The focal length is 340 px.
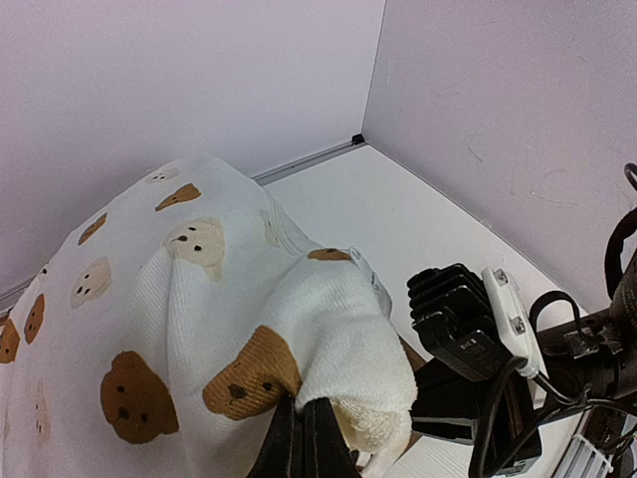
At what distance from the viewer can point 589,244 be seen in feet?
1.57

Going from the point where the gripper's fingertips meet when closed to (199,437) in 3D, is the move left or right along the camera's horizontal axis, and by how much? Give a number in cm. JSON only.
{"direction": "left", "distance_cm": 3.7}

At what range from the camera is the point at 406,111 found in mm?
708

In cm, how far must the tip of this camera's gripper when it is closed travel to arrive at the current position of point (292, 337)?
2.3

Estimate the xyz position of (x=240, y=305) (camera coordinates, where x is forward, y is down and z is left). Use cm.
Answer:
(14.0, 3.1, 2.9)

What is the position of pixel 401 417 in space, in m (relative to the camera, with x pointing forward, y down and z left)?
(0.085, 0.053, -0.026)

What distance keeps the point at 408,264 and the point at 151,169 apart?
1.516 ft

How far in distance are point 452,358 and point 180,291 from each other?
11.6 cm

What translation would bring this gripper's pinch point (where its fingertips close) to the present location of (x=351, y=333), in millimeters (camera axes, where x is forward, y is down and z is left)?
(5, -23, -13)

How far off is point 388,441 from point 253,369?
0.05 m

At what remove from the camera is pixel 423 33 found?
0.58 metres

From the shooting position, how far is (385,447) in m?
0.09

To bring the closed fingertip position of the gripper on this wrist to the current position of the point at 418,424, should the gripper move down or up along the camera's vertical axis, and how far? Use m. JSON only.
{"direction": "down", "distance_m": 0.060}

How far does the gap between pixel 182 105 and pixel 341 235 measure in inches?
13.64

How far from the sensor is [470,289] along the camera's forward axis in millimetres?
107

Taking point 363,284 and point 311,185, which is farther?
point 311,185

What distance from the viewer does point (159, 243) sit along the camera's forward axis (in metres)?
0.18

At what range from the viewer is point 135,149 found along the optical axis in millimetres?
482

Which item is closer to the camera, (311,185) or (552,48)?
(552,48)

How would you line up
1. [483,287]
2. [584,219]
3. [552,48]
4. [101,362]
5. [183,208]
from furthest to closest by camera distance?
[584,219], [552,48], [183,208], [101,362], [483,287]

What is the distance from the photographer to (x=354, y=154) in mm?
773

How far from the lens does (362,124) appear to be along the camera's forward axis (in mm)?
831

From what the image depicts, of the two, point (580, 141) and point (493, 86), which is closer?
point (580, 141)

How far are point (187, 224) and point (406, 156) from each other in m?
0.68

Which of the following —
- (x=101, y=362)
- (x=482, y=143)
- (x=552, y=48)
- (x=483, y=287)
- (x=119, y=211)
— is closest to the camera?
(x=483, y=287)

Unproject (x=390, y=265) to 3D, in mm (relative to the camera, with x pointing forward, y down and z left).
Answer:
(547, 53, -134)

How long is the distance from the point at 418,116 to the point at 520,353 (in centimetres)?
67.9
